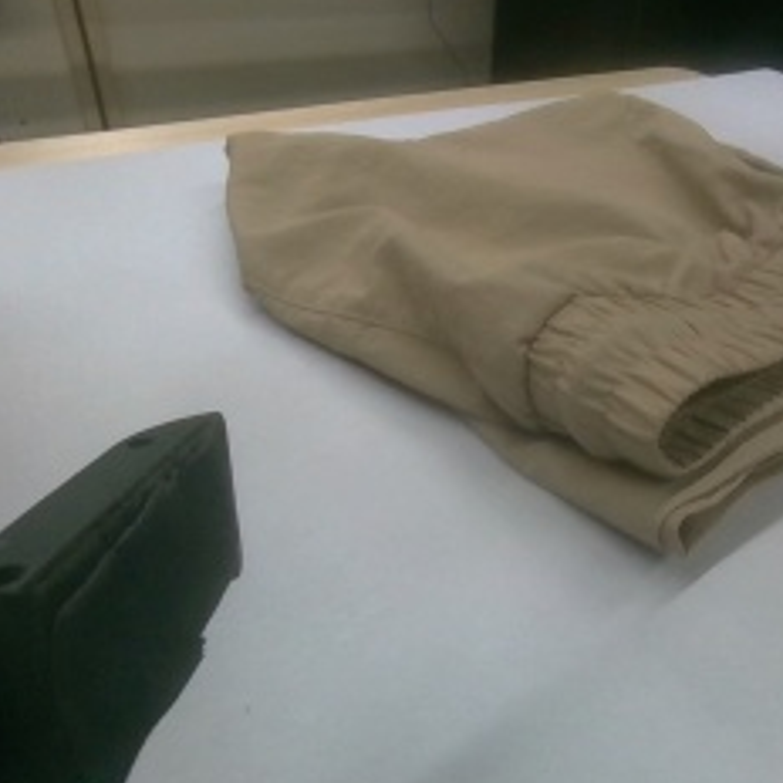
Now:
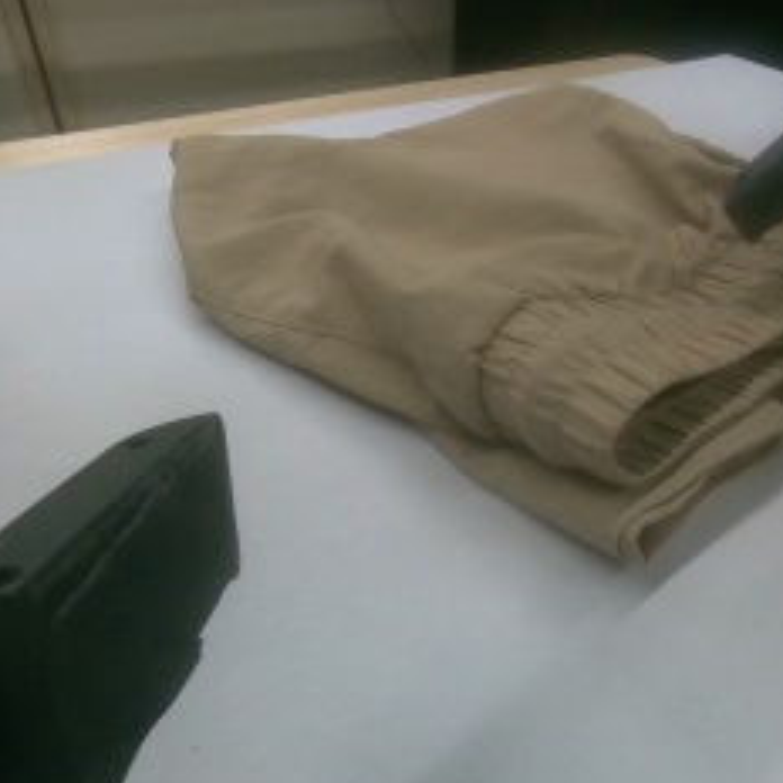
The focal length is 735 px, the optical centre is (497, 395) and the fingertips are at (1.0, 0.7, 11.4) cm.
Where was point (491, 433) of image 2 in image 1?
[535, 424]
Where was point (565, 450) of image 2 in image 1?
[609, 441]
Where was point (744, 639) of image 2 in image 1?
[781, 633]
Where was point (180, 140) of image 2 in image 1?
[235, 135]
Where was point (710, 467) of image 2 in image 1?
[750, 463]
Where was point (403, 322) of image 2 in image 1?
[452, 312]
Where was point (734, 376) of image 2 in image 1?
[774, 377]
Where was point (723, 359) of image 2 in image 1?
[767, 358]
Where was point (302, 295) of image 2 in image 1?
[352, 285]
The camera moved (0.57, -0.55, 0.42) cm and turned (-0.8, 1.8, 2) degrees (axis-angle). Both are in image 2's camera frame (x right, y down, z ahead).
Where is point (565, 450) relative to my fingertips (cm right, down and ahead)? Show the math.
Same point in image 1: (609, 441)
Lens distortion: small
Without the rotation = (609, 441) rotated by (0.8, -1.8, -2) degrees = (587, 427)
Disparity in y = 427 − 450 = -23 px
Pixels from centre = 427 − 395 = 32 px
Depth = (focal length × move down − pixels from centre × move ahead) ÷ disparity = (735 × (-0.55) − 32 × 0.42) ÷ (-23) = (-404.25 − 13.44) ÷ (-23) = -417.69 ÷ (-23) = 18.2 cm
Right of the camera = (x − centre x) × depth ÷ focal length = (565 − 497) × 18.2 ÷ 735 = 1.7 cm
Down from the camera = (y − centre y) × depth ÷ focal length = (450 − 395) × 18.2 ÷ 735 = 1.4 cm
Offset = (right, down, depth) − fingertips = (1.7, 1.4, 18.2) − (1.0, 0.7, 11.4) = (0.7, 0.7, 6.8) cm
Between the fingers? no
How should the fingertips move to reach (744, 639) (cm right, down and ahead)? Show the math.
Same point in image 1: (781, 633)
Lens distortion: small
Without the rotation = (781, 633) rotated by (0.8, -1.8, -2) degrees = (761, 610)
Disparity in y = 610 − 639 = -29 px
Pixels from centre = 610 − 395 = 215 px
Depth = (focal length × move down − pixels from centre × move ahead) ÷ disparity = (735 × (-0.55) − 215 × 0.42) ÷ (-29) = (-404.25 − 90.3) ÷ (-29) = -494.55 ÷ (-29) = 17.1 cm
Right of the camera = (x − centre x) × depth ÷ focal length = (744 − 497) × 17.1 ÷ 735 = 5.7 cm
Down from the camera = (y − centre y) × depth ÷ focal length = (639 − 395) × 17.1 ÷ 735 = 5.7 cm
Offset = (right, down, depth) − fingertips = (5.7, 5.7, 17.1) − (1.0, 0.7, 11.4) = (4.7, 5.0, 5.7) cm
Between the fingers? no
